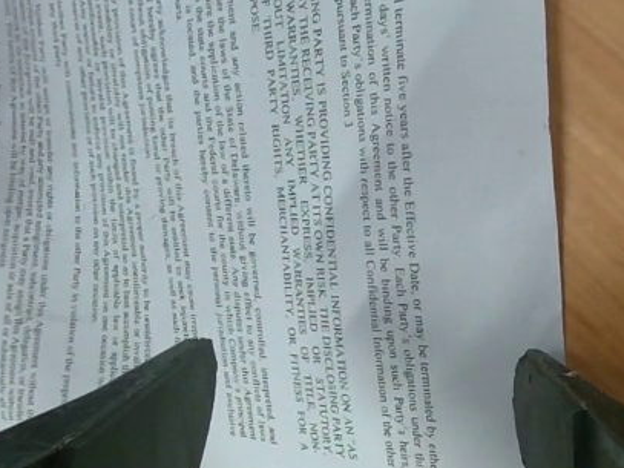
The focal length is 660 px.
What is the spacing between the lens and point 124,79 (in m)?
0.226

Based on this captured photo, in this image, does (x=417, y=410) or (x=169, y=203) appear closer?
(x=417, y=410)

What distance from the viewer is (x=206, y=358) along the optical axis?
14.8 centimetres

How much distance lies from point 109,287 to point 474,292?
0.466 feet

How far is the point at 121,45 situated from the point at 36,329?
123 millimetres

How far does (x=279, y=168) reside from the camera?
0.617 ft

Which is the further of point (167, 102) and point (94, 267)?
point (94, 267)

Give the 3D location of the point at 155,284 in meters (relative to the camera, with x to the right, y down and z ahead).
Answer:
(-0.050, 0.017, 0.228)

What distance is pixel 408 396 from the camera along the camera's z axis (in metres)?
0.168

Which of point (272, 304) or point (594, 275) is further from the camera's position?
point (272, 304)

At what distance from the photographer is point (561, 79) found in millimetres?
135

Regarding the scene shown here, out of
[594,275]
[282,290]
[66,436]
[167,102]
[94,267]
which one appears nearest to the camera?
[66,436]

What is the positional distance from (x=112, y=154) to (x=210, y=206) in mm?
48

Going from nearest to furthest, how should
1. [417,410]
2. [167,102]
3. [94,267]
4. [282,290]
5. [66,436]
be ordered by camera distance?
[66,436] < [417,410] < [282,290] < [167,102] < [94,267]

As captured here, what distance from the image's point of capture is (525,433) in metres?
0.131

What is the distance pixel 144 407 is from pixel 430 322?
0.248ft

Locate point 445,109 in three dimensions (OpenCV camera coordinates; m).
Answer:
(0.032, -0.029, 0.153)

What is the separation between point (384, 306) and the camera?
17.0cm

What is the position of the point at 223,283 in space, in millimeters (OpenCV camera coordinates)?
(-25, 15, 208)

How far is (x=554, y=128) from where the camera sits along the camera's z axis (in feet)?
0.449

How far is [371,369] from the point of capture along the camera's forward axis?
0.571ft

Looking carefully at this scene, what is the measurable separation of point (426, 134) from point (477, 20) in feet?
0.090

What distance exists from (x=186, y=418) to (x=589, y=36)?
0.111m
